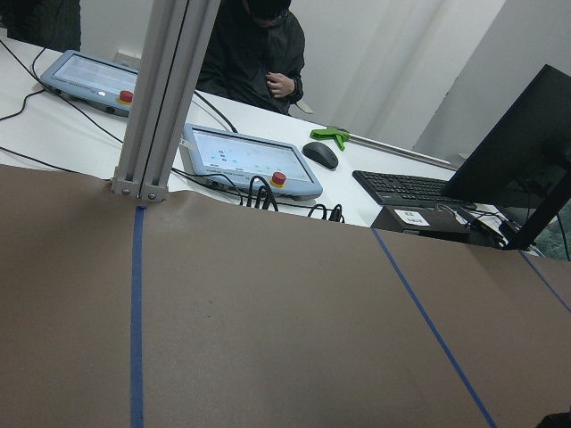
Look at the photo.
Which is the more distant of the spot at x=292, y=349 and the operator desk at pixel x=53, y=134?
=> the operator desk at pixel x=53, y=134
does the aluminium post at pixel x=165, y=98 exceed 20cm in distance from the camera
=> yes
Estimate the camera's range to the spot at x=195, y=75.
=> about 46.7cm
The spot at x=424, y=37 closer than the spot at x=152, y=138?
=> no
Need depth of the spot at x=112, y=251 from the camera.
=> about 46.1cm
